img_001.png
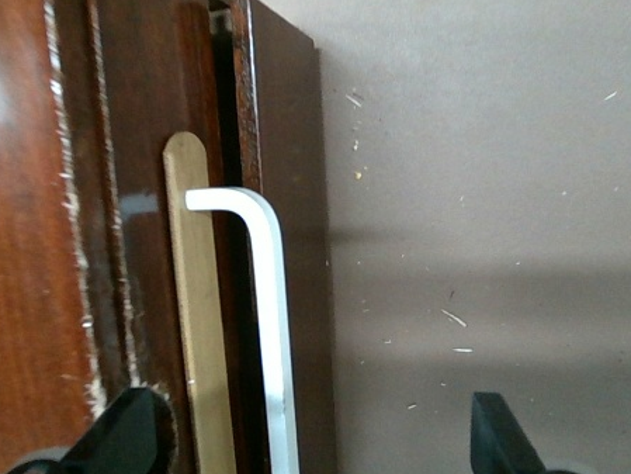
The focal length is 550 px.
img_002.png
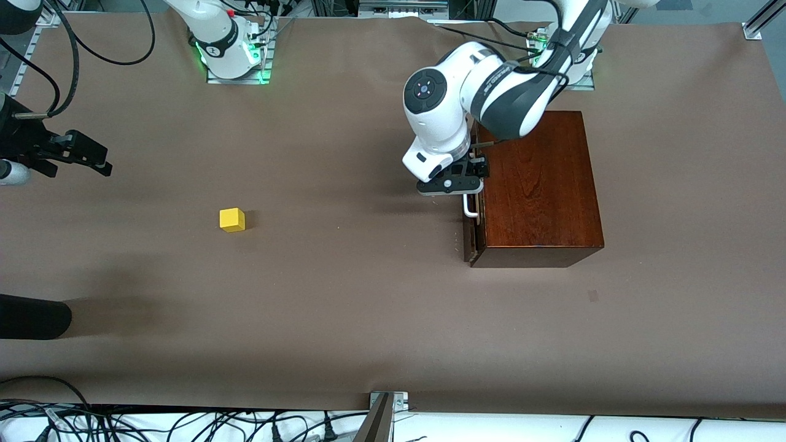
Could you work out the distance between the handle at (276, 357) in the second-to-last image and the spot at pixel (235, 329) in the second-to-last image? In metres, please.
0.032 m
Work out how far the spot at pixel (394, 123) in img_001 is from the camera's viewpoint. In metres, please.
0.324 m
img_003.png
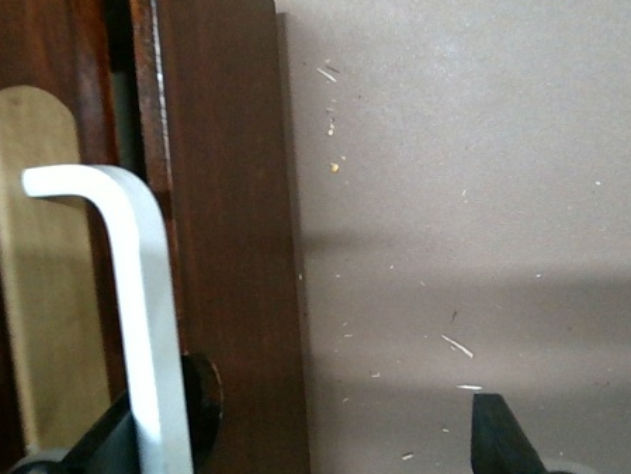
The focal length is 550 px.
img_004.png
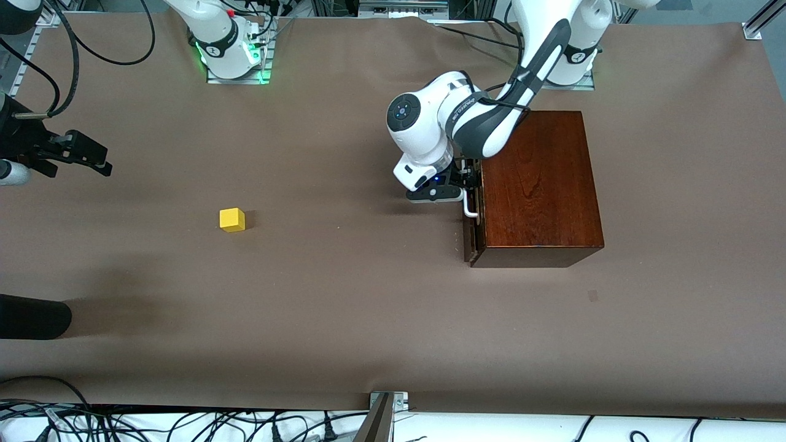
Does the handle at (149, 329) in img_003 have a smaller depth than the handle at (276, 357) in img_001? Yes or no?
yes
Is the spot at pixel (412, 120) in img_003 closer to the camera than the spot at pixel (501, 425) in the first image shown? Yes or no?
no
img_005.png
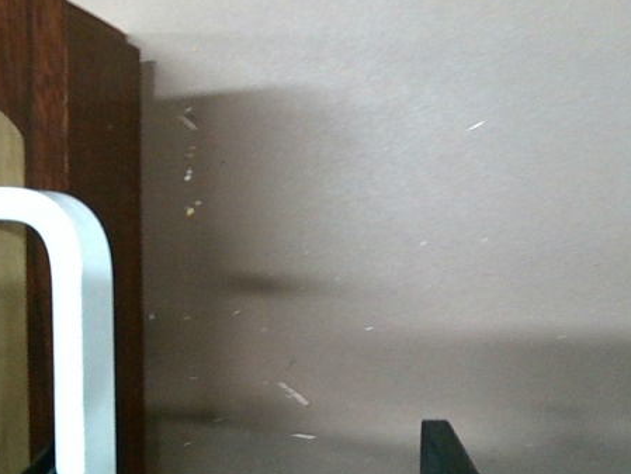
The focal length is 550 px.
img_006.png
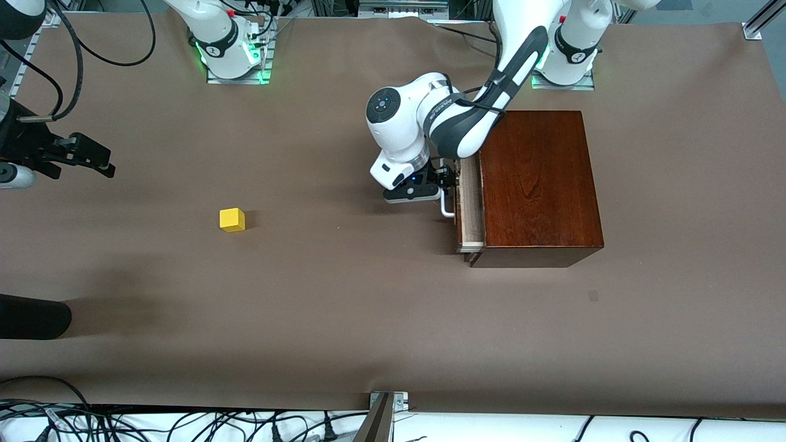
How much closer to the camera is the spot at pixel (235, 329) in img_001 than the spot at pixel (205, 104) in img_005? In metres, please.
0.044 m
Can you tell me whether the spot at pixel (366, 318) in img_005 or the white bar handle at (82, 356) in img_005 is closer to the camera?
the white bar handle at (82, 356) in img_005
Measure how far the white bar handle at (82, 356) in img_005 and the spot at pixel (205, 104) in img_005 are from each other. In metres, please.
0.180 m
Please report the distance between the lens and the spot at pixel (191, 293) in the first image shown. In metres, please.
0.194 m
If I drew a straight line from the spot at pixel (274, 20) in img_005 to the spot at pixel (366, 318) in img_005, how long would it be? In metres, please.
0.147 m
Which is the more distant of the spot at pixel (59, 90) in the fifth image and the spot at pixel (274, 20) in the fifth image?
the spot at pixel (274, 20) in the fifth image
